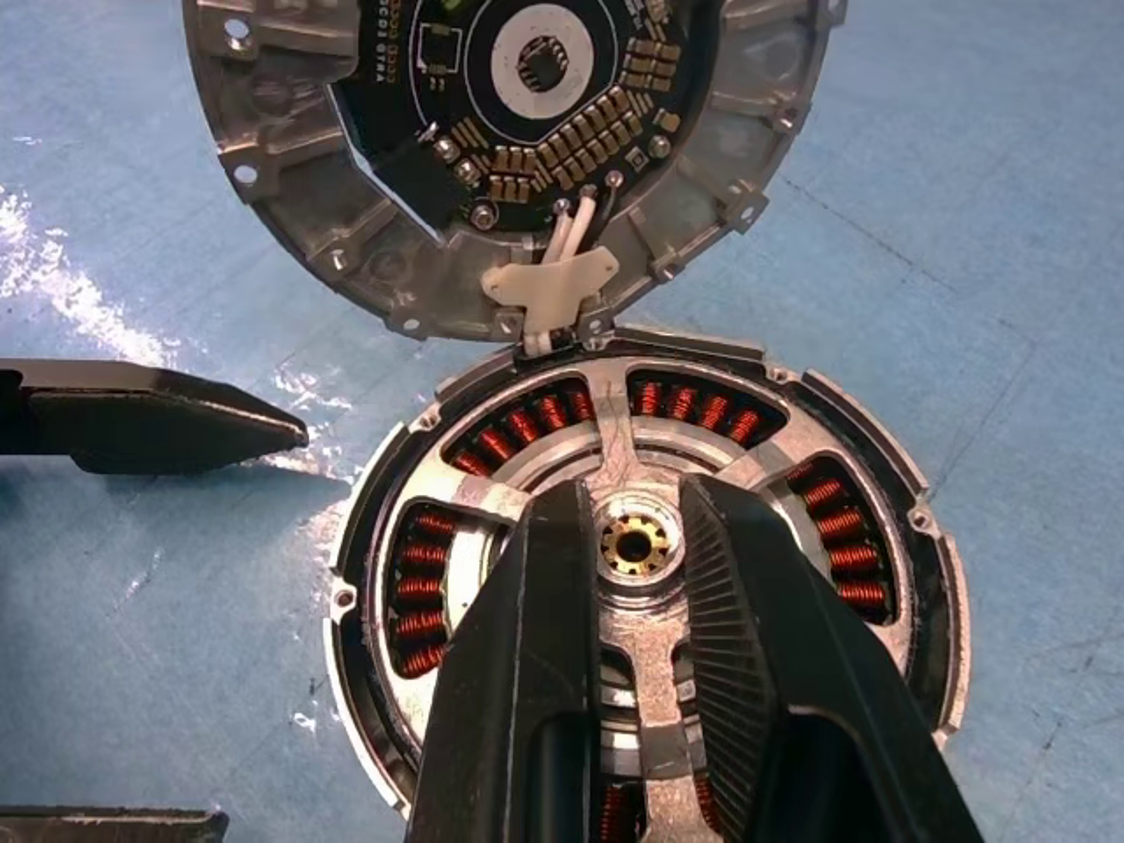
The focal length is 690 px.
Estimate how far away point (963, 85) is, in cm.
21.0
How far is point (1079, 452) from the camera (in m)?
0.147
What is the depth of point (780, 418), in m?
0.117
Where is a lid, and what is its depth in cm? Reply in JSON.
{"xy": [529, 106], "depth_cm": 10.3}
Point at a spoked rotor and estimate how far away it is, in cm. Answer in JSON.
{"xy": [606, 431], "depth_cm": 11.7}
